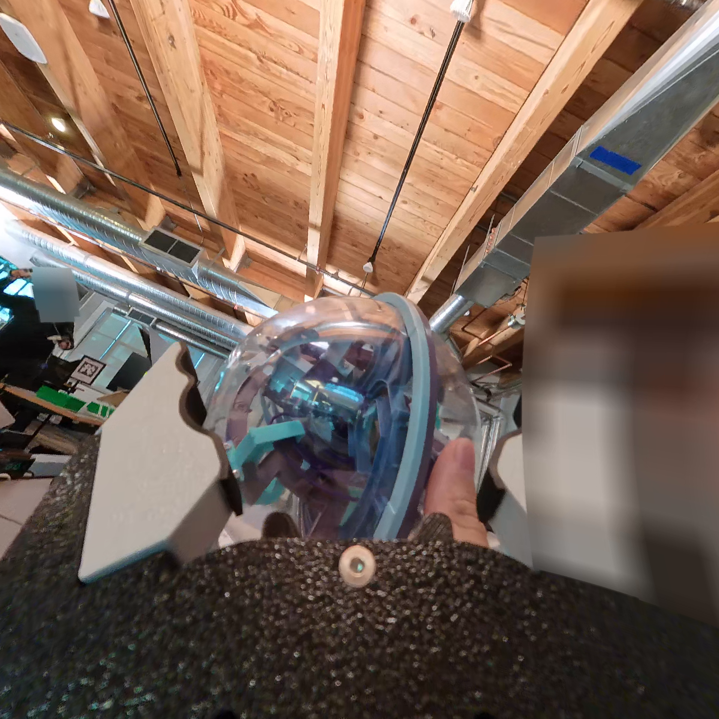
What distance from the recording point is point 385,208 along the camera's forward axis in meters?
2.966

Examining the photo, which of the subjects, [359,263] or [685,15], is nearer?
[685,15]

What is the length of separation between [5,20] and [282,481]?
422.9 centimetres

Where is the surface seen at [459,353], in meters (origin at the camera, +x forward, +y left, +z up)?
(3.570, -1.181, 0.069)

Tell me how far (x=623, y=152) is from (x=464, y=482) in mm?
1863

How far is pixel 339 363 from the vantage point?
141mm

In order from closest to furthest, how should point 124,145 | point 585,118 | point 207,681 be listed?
point 207,681 < point 585,118 < point 124,145

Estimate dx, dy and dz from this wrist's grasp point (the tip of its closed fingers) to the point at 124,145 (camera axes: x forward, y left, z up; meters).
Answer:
(3.252, 2.652, 2.405)

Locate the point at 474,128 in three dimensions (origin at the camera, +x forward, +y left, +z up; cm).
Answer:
(211.7, -80.5, 162.3)

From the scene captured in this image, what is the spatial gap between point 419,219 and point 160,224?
383.8cm

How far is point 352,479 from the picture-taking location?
0.414 feet

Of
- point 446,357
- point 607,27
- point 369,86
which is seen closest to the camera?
point 446,357

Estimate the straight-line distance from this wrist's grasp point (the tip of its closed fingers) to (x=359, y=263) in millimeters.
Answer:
3863

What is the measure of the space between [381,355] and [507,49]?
253.1 cm

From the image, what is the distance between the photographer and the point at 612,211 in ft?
7.421

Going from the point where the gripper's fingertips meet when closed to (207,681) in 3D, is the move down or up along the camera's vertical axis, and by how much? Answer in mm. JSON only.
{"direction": "down", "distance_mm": 56}

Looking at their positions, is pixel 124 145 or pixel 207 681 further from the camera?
pixel 124 145

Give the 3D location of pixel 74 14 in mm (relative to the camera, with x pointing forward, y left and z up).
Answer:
(2460, 2325, 2811)

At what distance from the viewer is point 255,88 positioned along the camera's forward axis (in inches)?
95.72

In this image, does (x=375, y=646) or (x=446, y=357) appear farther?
(x=446, y=357)

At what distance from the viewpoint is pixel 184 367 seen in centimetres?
10.5

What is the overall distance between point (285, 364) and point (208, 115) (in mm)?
3618

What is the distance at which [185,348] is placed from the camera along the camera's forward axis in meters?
0.115

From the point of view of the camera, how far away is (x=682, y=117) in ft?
3.753

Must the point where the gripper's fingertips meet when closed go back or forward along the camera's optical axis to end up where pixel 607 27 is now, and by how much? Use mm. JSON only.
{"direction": "forward", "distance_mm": 1147}

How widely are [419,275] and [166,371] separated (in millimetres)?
3400

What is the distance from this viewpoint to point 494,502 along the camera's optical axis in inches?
2.69
